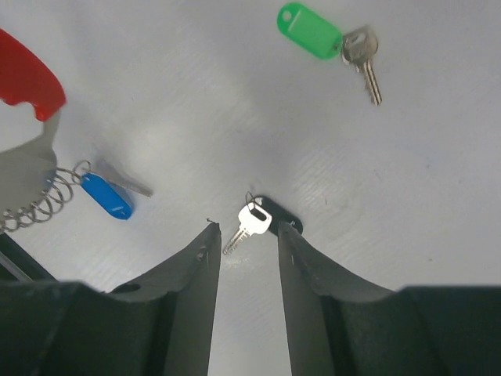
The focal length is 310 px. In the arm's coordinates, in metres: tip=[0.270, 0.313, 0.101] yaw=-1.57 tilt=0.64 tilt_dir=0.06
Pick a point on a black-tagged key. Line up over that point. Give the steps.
Black-tagged key: at (279, 213)
Spot straight below the gripper: (255, 185)
Offset right in the image ≈ 0.018 m
Offset up in the image ≈ -0.022 m
Image right, in the arm's axes = (cos(yaw), sin(yaw)) = (cos(-1.57), sin(-1.57)) = (0.001, -1.000)
Image up, in the arm's axes = (-sin(yaw), cos(yaw)) = (1.000, 0.001)
Move = offset right × image right + offset up × image up = 0.018 × (0.001, -1.000) + (-0.022) × (1.000, 0.001) = (-0.022, -0.018) m
Goal = tip + move = (0.270, 0.313) + (-0.022, -0.018) = (0.248, 0.295) m
Length of the move = √((-0.022)² + (-0.018)²) = 0.028 m
Lined up already (within 0.02 m)? 0.028 ≥ 0.02, so no
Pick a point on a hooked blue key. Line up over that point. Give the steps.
Hooked blue key: at (102, 191)
Spot straight below the gripper: (255, 185)
Offset right in the image ≈ -0.116 m
Offset up in the image ≈ -0.001 m
Image right, in the arm's axes = (cos(yaw), sin(yaw)) = (cos(-1.57), sin(-1.57)) = (0.001, -1.000)
Image up, in the arm's axes = (-sin(yaw), cos(yaw)) = (1.000, 0.001)
Move = offset right × image right + offset up × image up = -0.116 × (0.001, -1.000) + (-0.001) × (1.000, 0.001) = (-0.001, 0.116) m
Goal = tip + move = (0.270, 0.313) + (-0.001, 0.116) = (0.269, 0.429) m
Length of the move = √((-0.001)² + 0.116²) = 0.116 m
Lined up already (within 0.02 m)? 0.116 ≥ 0.02, so no
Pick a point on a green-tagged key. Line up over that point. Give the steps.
Green-tagged key: at (300, 23)
Spot straight below the gripper: (255, 185)
Offset right in the image ≈ 0.031 m
Offset up in the image ≈ 0.113 m
Image right, in the arm's axes = (cos(yaw), sin(yaw)) = (cos(-1.57), sin(-1.57)) = (0.001, -1.000)
Image up, in the arm's axes = (-sin(yaw), cos(yaw)) = (1.000, 0.001)
Move = offset right × image right + offset up × image up = 0.031 × (0.001, -1.000) + 0.113 × (1.000, 0.001) = (0.113, -0.031) m
Goal = tip + move = (0.270, 0.313) + (0.113, -0.031) = (0.383, 0.282) m
Length of the move = √(0.113² + (-0.031)²) = 0.117 m
Lined up already (within 0.02 m)? 0.117 ≥ 0.02, so no
